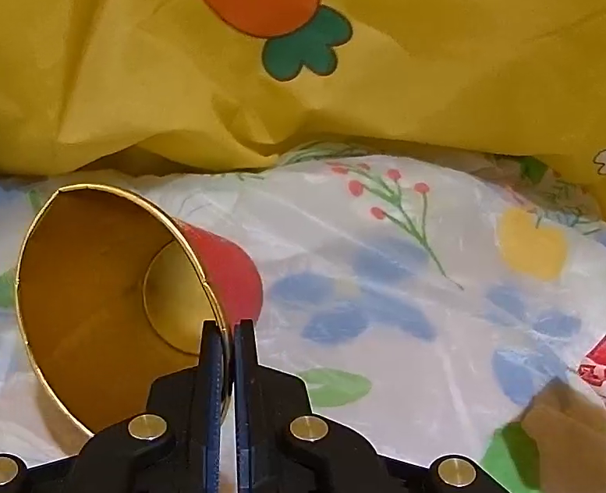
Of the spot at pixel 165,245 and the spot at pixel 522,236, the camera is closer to the spot at pixel 165,245.
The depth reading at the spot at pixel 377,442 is 19 cm.
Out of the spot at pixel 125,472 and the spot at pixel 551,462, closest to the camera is the spot at pixel 125,472.
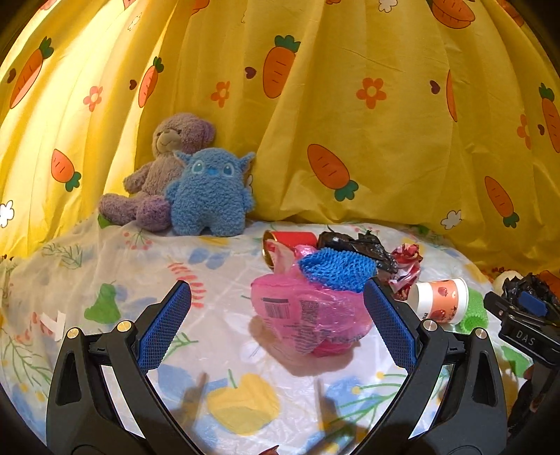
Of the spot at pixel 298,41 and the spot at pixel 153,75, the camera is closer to the spot at pixel 298,41.
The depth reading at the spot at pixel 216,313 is 24 cm.
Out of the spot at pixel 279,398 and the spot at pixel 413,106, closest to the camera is the spot at pixel 279,398.
